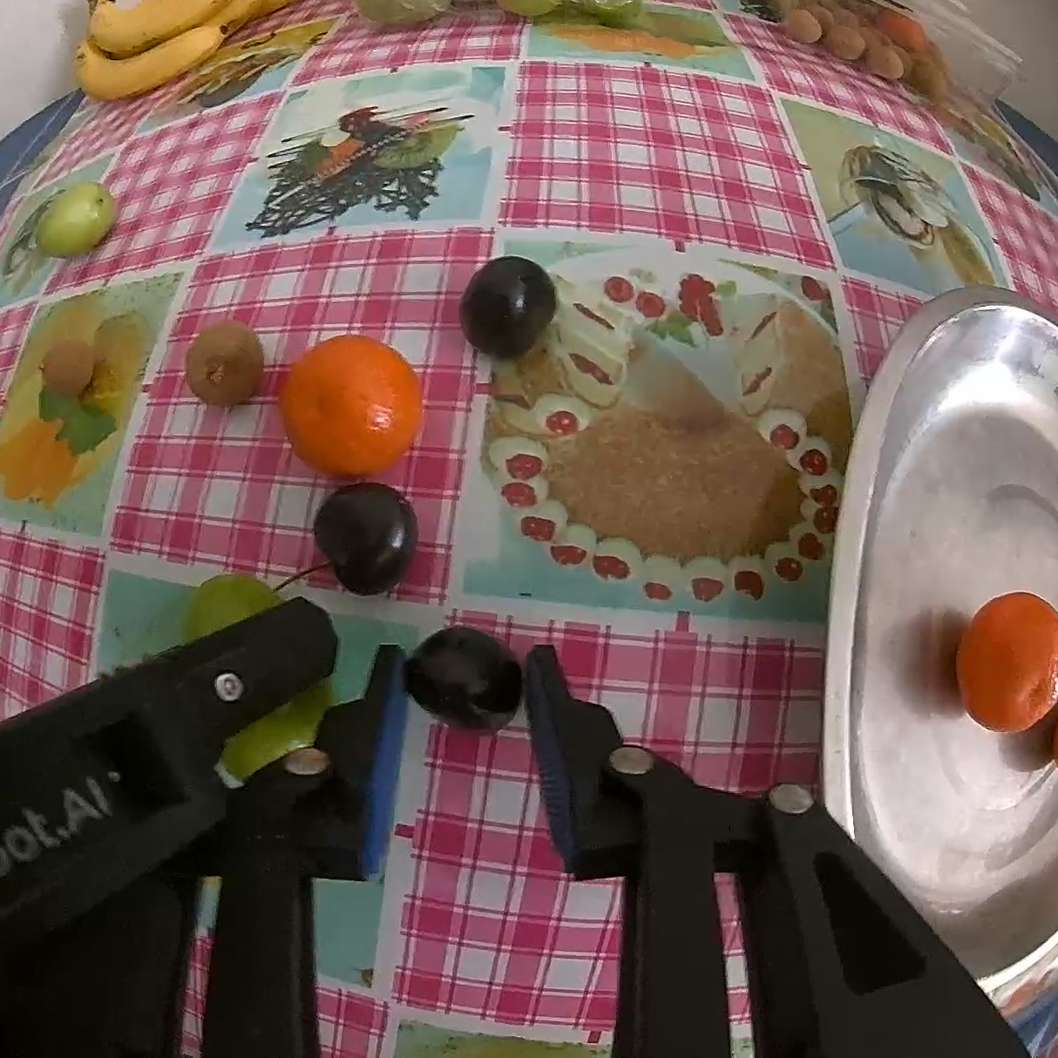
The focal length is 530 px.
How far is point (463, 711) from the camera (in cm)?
11.1
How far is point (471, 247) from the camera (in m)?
0.160
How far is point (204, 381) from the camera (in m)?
0.142
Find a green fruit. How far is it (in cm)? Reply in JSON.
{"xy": [73, 216], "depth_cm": 17.7}
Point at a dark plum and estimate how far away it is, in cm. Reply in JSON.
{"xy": [463, 679], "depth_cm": 11.0}
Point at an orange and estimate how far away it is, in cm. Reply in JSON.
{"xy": [349, 414], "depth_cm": 12.1}
